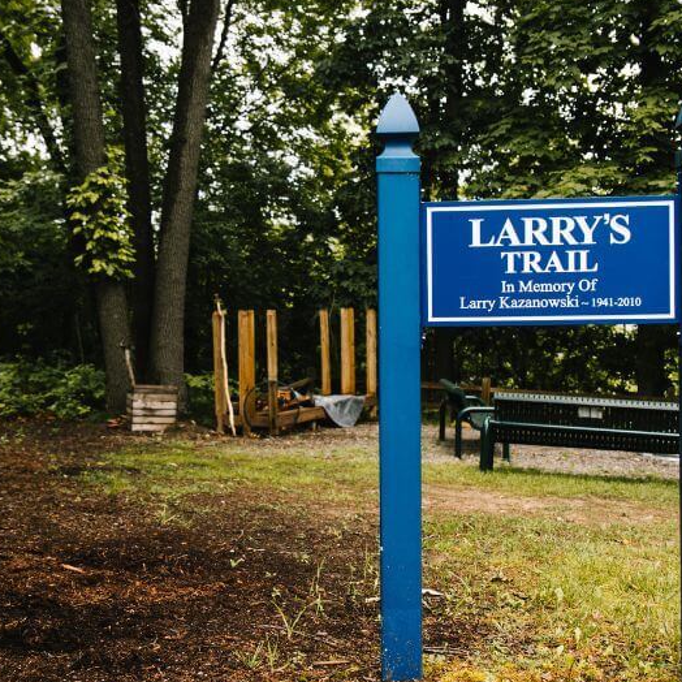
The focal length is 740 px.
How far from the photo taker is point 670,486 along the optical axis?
7.18 m

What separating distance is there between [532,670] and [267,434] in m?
8.46

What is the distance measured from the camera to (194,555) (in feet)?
13.5

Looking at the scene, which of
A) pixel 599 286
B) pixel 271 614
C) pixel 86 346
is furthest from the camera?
pixel 86 346

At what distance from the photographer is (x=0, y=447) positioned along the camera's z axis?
7787 mm

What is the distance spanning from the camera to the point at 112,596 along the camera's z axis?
11.3 feet

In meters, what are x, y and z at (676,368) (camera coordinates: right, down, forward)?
(6.85, 0.57, 15.37)

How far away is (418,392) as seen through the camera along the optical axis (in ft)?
8.96

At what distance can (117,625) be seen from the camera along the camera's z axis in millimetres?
3109

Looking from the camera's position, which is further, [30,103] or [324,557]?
[30,103]

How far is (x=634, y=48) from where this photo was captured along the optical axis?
1195cm

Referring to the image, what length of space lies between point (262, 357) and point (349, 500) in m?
11.8

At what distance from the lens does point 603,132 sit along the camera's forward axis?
1286 centimetres

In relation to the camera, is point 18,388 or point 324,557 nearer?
point 324,557

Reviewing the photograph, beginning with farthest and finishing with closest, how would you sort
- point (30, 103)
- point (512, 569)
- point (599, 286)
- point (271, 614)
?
point (30, 103) > point (512, 569) > point (271, 614) > point (599, 286)

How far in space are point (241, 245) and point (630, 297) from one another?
13.6 metres

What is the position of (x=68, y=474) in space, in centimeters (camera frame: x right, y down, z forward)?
(-243, 119, 647)

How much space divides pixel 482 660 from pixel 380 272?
1.55m

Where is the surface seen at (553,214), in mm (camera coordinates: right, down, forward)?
(780, -466, 2744)

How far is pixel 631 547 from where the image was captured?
4594 millimetres

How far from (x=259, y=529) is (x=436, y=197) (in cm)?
1199

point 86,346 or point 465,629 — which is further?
point 86,346

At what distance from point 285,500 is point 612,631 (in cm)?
301
